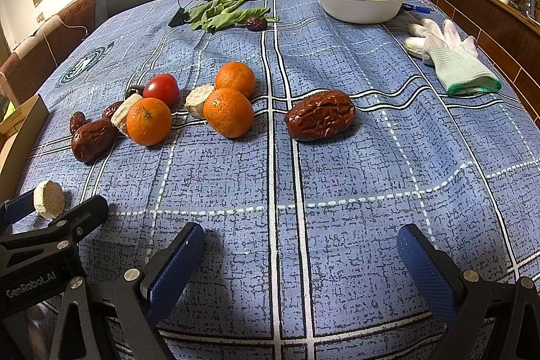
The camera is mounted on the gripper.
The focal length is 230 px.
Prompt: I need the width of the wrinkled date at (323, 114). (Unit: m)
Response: 0.027

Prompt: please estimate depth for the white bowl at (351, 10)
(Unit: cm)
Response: 24.0

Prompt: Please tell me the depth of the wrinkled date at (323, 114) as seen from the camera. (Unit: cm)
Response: 13.7

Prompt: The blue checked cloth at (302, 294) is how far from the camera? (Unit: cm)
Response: 9.5

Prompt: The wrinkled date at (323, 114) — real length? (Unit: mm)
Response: 44

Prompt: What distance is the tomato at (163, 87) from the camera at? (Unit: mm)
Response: 160

